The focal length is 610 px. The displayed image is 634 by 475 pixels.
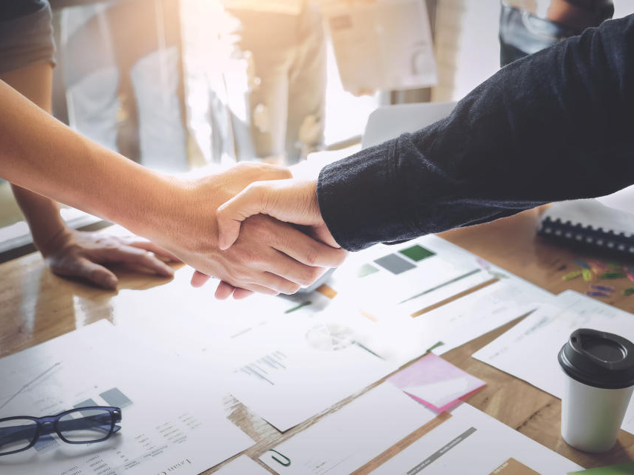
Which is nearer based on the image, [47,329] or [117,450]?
[117,450]

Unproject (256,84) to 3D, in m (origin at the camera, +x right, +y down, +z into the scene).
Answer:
(-0.21, -0.52, 2.06)

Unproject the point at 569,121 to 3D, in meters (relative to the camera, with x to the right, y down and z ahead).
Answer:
(0.29, -0.13, 0.69)

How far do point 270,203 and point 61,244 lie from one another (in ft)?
1.58

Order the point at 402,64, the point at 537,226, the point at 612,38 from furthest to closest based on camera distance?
1. the point at 402,64
2. the point at 537,226
3. the point at 612,38

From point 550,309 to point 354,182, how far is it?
1.37 feet

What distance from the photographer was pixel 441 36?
211 centimetres

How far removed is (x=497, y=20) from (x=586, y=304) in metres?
1.23

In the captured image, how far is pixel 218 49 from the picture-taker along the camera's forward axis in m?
2.04

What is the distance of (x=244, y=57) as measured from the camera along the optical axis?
203 cm

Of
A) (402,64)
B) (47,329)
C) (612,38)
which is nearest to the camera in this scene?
(612,38)

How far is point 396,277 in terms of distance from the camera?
3.55ft

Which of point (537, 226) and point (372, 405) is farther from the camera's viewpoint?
point (537, 226)

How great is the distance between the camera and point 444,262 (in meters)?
1.14

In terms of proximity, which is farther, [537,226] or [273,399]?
[537,226]

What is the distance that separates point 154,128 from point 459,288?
1.73 meters

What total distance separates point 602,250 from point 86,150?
3.10 feet

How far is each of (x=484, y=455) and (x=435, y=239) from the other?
1.88 ft

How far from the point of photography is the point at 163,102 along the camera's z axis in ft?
7.68

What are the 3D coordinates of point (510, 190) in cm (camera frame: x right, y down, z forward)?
(24, -6, 74)

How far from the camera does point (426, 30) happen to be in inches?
67.6

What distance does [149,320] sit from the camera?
97 cm

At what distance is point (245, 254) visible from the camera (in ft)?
3.20
